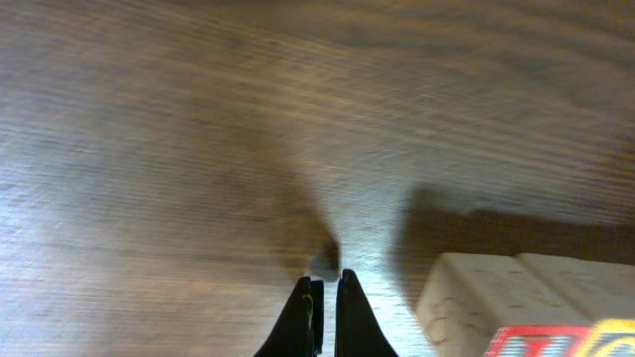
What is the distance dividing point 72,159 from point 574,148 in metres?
0.139

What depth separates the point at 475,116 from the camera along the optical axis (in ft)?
0.290

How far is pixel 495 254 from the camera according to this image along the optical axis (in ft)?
0.364

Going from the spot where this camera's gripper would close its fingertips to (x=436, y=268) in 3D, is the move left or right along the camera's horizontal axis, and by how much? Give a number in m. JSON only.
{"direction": "right", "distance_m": 0.040}

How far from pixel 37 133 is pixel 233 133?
0.137 feet

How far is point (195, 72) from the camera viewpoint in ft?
0.233

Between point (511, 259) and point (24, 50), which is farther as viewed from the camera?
point (511, 259)

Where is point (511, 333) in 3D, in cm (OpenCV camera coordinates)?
(4.8, 3.9, 7.9)

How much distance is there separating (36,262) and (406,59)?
0.349ft

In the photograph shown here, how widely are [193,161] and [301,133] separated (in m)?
0.027

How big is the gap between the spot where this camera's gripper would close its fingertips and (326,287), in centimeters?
0.8

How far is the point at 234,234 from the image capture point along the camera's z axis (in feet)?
0.291

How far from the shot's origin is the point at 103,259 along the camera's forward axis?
0.277ft

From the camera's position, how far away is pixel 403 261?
4.10 inches

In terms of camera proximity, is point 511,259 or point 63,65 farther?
point 511,259

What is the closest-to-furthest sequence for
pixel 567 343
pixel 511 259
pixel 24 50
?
1. pixel 24 50
2. pixel 567 343
3. pixel 511 259

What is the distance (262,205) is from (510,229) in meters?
0.083

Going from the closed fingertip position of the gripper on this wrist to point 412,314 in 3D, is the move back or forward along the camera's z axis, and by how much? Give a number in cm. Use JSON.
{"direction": "forward", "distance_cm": 2.0}

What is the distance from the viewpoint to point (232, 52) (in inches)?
2.78

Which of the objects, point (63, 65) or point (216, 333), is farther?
point (216, 333)

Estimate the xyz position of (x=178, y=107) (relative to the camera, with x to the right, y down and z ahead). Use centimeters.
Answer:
(-3.2, -1.6, 7.3)

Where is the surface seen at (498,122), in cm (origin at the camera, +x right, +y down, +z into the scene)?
(5.1, -1.6, 9.0)

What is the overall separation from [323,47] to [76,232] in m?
0.076

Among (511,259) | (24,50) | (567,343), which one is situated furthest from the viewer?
(511,259)

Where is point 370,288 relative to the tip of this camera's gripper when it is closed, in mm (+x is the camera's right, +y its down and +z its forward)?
(18, 2, 11)

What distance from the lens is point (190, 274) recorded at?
0.299ft

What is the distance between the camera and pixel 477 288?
0.090 metres
